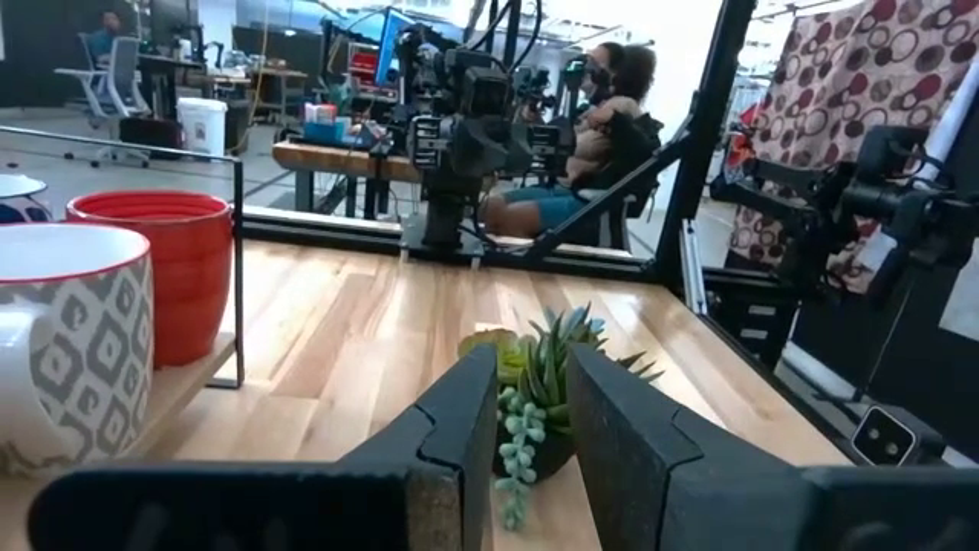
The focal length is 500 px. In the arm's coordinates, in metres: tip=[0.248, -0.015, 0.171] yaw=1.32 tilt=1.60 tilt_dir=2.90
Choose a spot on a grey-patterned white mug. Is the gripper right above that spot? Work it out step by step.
Grey-patterned white mug: at (69, 360)
Going straight down, the gripper lands: below the image
Gap right in the image ≈ -0.186 m
Gap up in the image ≈ 0.091 m
Image right, in the arm's axes = (cos(yaw), sin(yaw)) = (cos(1.32), sin(1.32)) = (0.248, 0.969)
Image up, in the arm's axes = (-sin(yaw), cos(yaw)) = (-0.969, 0.248)
Move = gap right × image right + gap up × image up = -0.186 × (0.248, 0.969) + 0.091 × (-0.969, 0.248) = (-0.134, -0.158) m
New position = tip + move = (0.248, -0.015) + (-0.134, -0.158) = (0.114, -0.173) m
Distance to move = √((-0.134)² + (-0.158)²) = 0.207 m
Lined up (within 0.02 m)? 0.207 ≥ 0.02, so no
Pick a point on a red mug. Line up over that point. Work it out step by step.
Red mug: at (175, 268)
Going straight down, the gripper lands: below the image
Gap right in the image ≈ -0.197 m
Gap up in the image ≈ 0.183 m
Image right, in the arm's axes = (cos(yaw), sin(yaw)) = (cos(1.32), sin(1.32)) = (0.248, 0.969)
Image up, in the arm's axes = (-sin(yaw), cos(yaw)) = (-0.969, 0.248)
Move = gap right × image right + gap up × image up = -0.197 × (0.248, 0.969) + 0.183 × (-0.969, 0.248) = (-0.226, -0.146) m
New position = tip + move = (0.248, -0.015) + (-0.226, -0.146) = (0.022, -0.161) m
Distance to move = √((-0.226)² + (-0.146)²) = 0.269 m
Already lined up (within 0.02 m)? 0.269 ≥ 0.02, so no
